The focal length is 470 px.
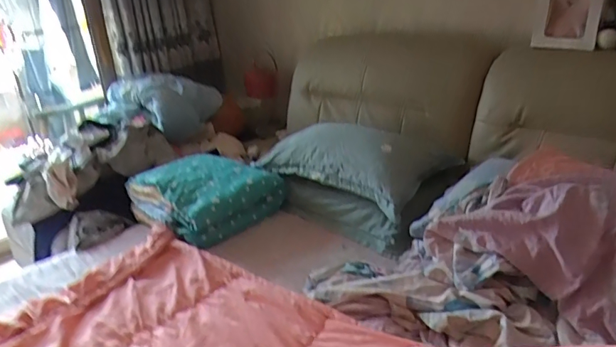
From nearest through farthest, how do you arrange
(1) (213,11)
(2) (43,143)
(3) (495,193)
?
1. (3) (495,193)
2. (2) (43,143)
3. (1) (213,11)

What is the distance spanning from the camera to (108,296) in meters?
1.264

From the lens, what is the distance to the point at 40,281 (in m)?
1.382

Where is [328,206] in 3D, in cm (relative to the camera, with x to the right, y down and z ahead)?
(7.0, 11.3, 162.0)

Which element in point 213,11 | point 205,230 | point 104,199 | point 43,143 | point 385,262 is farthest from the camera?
point 213,11

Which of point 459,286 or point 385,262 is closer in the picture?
point 459,286

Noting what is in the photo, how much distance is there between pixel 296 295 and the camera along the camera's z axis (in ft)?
3.894

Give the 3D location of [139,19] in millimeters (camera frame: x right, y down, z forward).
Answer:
(-869, -796, 2439)

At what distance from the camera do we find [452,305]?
110.4cm

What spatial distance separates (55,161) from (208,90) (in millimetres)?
820

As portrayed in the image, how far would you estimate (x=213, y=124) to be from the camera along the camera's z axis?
238.8 centimetres

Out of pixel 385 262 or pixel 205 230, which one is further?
pixel 205 230

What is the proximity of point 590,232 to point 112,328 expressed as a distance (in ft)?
3.643

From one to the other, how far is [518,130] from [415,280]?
0.577 m

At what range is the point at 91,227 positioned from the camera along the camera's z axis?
1.676 m

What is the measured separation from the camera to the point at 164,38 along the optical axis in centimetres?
251.2

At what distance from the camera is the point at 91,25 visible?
2.508 meters

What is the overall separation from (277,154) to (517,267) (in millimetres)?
928

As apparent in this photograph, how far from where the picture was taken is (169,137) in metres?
2.183

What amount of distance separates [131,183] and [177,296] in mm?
593

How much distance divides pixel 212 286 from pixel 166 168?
531mm

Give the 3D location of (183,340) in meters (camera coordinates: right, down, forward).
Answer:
(-0.296, 0.395, 1.119)

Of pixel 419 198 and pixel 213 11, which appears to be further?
pixel 213 11
